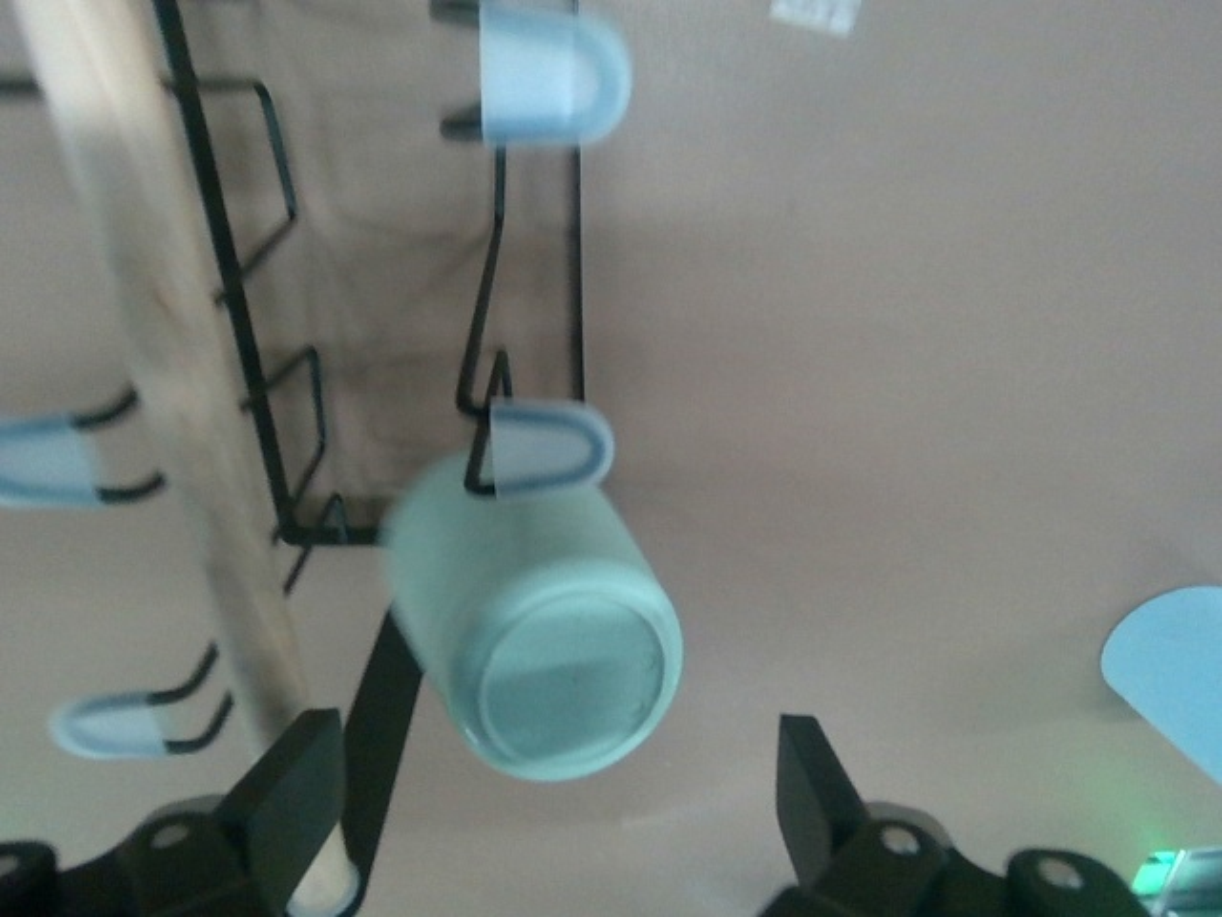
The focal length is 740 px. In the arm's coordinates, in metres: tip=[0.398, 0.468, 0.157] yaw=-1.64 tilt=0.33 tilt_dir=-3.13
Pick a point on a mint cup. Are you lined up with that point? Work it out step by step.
Mint cup: pixel (537, 640)
Going straight down, the gripper lands at: (570, 619)
Gap right in the picture ~ -0.010 m
Gap up in the picture ~ -0.005 m
Picture right, in the arm's axes = (cos(yaw), sin(yaw)) = (cos(-1.64), sin(-1.64)) = (-0.069, -0.998)
Picture up, in the arm's axes = (-sin(yaw), cos(yaw)) = (0.998, -0.069)
Move = gap right * picture right + gap up * picture up = -0.010 * (-0.069, -0.998) + (-0.005) * (0.998, -0.069) = (-0.004, 0.010) m
New position = tip + move = (0.398, 0.468) + (-0.004, 0.010) = (0.394, 0.478) m
Length of the move = sqrt((-0.004)**2 + 0.010**2) = 0.011 m
Lined up (within 0.02 m)? 0.011 < 0.02, so yes
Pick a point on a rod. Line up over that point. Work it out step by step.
Rod: pixel (174, 423)
Going straight down, the gripper lands at: (570, 619)
Gap right in the picture ~ -0.059 m
Gap up in the picture ~ 0.080 m
Picture right, in the arm's axes = (cos(yaw), sin(yaw)) = (cos(-1.64), sin(-1.64)) = (-0.069, -0.998)
Picture up, in the arm's axes = (-sin(yaw), cos(yaw)) = (0.998, -0.069)
Move = gap right * picture right + gap up * picture up = -0.059 * (-0.069, -0.998) + 0.080 * (0.998, -0.069) = (0.084, 0.053) m
New position = tip + move = (0.398, 0.468) + (0.084, 0.053) = (0.482, 0.521) m
Length of the move = sqrt(0.084**2 + 0.053**2) = 0.099 m
Lined up to begin with (within 0.02 m)? 0.099 >= 0.02, so no
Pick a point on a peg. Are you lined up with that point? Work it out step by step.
Peg: pixel (545, 446)
Going straight down, the gripper lands at: (570, 619)
Gap right in the picture ~ -0.002 m
Gap up in the picture ~ 0.063 m
Picture right, in the arm's axes = (cos(yaw), sin(yaw)) = (cos(-1.64), sin(-1.64)) = (-0.069, -0.998)
Picture up, in the arm's axes = (-sin(yaw), cos(yaw)) = (0.998, -0.069)
Move = gap right * picture right + gap up * picture up = -0.002 * (-0.069, -0.998) + 0.063 * (0.998, -0.069) = (0.063, -0.002) m
New position = tip + move = (0.398, 0.468) + (0.063, -0.002) = (0.461, 0.466) m
Length of the move = sqrt(0.063**2 + (-0.002)**2) = 0.063 m
Lined up (within 0.02 m)? 0.063 >= 0.02, so no
